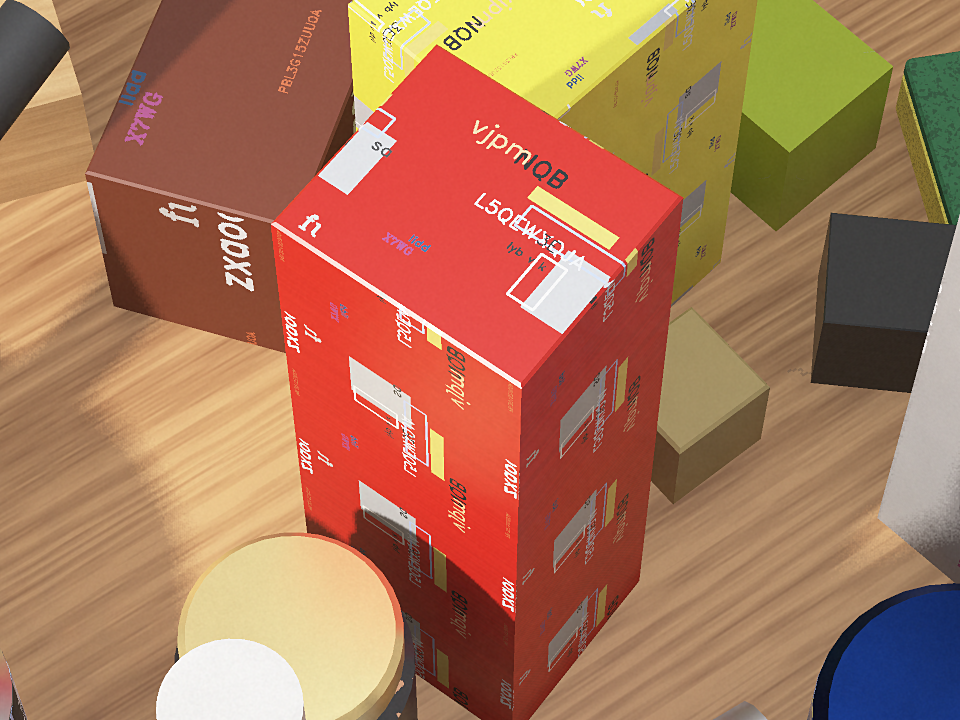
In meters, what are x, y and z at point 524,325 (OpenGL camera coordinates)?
(0.010, 0.008, -0.663)

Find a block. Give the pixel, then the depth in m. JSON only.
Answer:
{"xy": [703, 407], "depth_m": 0.855}

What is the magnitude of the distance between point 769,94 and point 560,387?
9.47 inches

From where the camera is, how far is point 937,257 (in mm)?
876

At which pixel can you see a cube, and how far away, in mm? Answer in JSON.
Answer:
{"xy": [876, 300], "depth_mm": 869}

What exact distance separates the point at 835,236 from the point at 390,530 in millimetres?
185

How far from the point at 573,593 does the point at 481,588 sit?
4.7cm

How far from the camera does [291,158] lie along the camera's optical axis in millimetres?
846

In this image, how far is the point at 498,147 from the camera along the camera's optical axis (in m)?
0.686

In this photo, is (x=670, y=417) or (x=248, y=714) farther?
(x=670, y=417)

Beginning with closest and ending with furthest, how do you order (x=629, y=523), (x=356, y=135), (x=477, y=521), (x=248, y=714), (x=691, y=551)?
(x=248, y=714) → (x=356, y=135) → (x=477, y=521) → (x=629, y=523) → (x=691, y=551)

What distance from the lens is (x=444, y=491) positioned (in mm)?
731

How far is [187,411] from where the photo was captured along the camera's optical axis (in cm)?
89.4

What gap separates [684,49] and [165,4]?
17.5 centimetres

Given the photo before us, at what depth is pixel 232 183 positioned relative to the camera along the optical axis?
842mm

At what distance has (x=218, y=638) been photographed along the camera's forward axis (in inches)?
29.07

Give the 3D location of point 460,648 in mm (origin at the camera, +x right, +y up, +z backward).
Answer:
(-5, -79, -811)

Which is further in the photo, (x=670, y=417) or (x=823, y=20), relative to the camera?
(x=823, y=20)

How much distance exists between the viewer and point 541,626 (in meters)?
0.795
